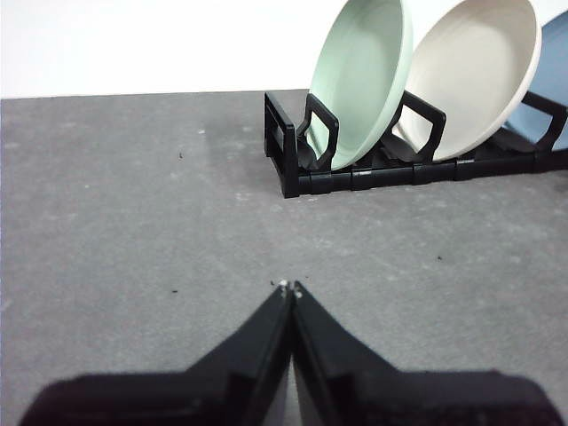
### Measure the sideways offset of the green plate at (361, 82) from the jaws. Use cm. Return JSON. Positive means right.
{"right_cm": 8.0}

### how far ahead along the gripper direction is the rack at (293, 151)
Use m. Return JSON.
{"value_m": 0.280}

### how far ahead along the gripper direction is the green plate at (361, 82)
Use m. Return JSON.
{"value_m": 0.362}

